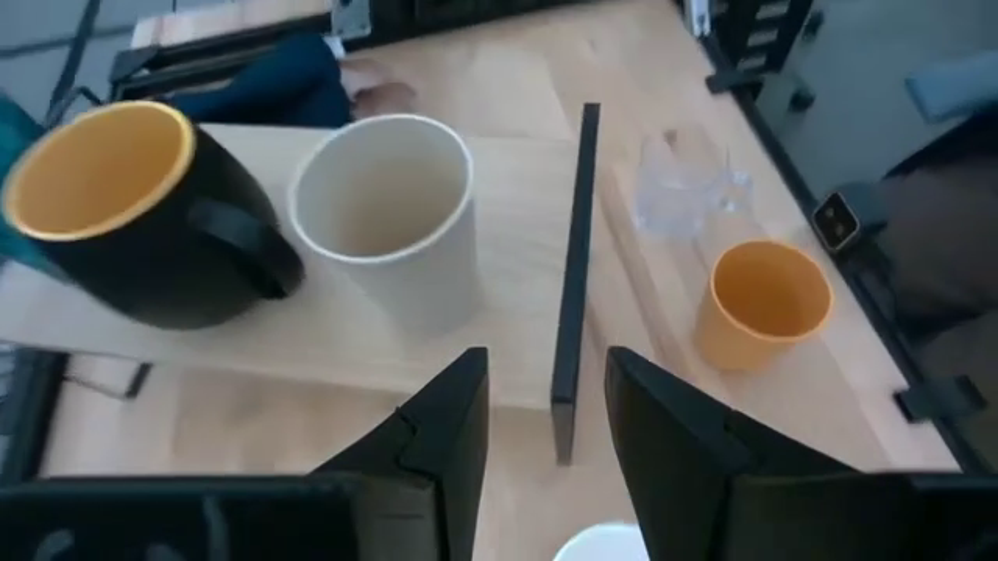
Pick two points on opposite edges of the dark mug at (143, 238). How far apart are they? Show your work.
True span: about 9.5 cm
Edges: (92, 294), (225, 150)
Span in the image = sqrt((225 - 92)^2 + (294 - 150)^2) = 196 px
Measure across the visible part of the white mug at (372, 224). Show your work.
True span: about 7.4 cm
Edges: (295, 229), (472, 219)
Span in the image = sqrt((472 - 295)^2 + (229 - 219)^2) = 177 px
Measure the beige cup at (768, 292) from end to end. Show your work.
True span: about 11.1 cm
Edges: (694, 342), (815, 261)
Span in the image = sqrt((815 - 694)^2 + (342 - 261)^2) = 146 px
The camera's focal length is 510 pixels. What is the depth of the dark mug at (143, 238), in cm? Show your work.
Distance = focal length * true span / span in the image = 510 * 9.5 / 196 = 24.7 cm
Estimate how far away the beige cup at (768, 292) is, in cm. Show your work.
Distance = focal length * true span / span in the image = 510 * 11.1 / 146 = 38.8 cm
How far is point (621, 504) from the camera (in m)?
0.376
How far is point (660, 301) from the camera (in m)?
0.455
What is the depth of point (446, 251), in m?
0.220
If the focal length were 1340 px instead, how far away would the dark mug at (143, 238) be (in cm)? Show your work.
Distance = focal length * true span / span in the image = 1340 * 9.5 / 196 = 64.9 cm
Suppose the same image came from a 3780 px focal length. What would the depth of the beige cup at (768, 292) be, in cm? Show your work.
Distance = focal length * true span / span in the image = 3780 * 11.1 / 146 = 287.4 cm
